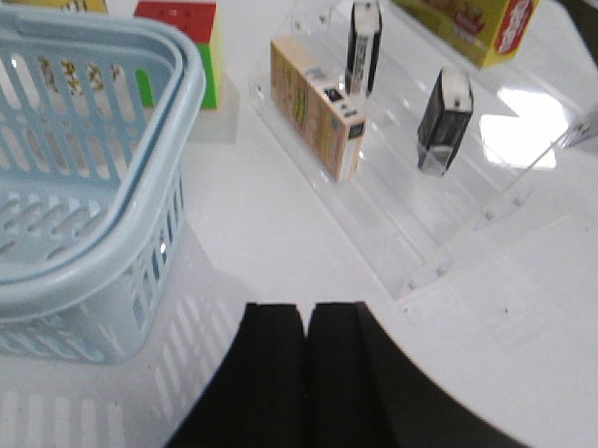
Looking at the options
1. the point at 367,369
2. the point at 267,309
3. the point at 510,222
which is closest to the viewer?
the point at 367,369

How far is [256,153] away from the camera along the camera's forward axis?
0.52 m

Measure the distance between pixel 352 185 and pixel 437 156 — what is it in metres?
0.12

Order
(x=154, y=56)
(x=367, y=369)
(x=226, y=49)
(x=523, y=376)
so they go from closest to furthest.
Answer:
1. (x=367, y=369)
2. (x=154, y=56)
3. (x=523, y=376)
4. (x=226, y=49)

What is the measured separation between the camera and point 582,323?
1.376 ft

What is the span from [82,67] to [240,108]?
226mm

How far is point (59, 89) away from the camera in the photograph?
0.37 metres

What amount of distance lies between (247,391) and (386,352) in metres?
0.03

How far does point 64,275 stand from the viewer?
211mm

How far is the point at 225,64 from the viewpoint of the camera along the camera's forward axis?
0.61m

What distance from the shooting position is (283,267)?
0.44 m

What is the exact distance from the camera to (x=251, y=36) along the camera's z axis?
2.133ft

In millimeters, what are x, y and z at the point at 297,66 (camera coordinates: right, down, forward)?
(-2, -159, 478)

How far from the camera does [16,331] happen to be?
0.995 feet

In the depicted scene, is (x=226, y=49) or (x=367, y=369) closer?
(x=367, y=369)

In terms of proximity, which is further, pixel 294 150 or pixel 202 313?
pixel 294 150

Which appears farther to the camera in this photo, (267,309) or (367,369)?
(267,309)

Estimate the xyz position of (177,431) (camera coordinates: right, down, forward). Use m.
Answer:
(-0.018, 0.031, 0.073)

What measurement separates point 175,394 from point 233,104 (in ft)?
1.10

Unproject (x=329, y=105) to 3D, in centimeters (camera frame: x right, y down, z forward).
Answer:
(2.8, -11.1, 44.4)

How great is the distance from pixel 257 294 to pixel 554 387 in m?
0.25

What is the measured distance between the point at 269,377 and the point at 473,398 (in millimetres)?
340

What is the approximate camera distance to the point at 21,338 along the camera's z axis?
323mm
